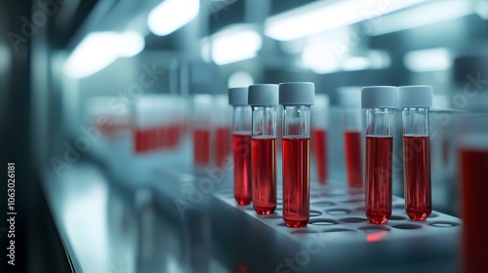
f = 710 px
The maximum extent of the test tube at (296, 151) is roughly 0.085 meters.
The maximum extent of the white cap at (380, 97) is roughly 0.022 meters.
The maximum extent of the blurred test tube in background at (320, 136) is roughly 0.073 meters.
To fit around the test tube at (296, 151), the fingers should spread 0.016 meters.
The camera's distance to the blurred test tube in background at (320, 136) comes out to 0.580 meters.
Measured in 3D, the distance from the white cap at (380, 97) to the blurred test tube in background at (320, 136) is 0.157 meters.
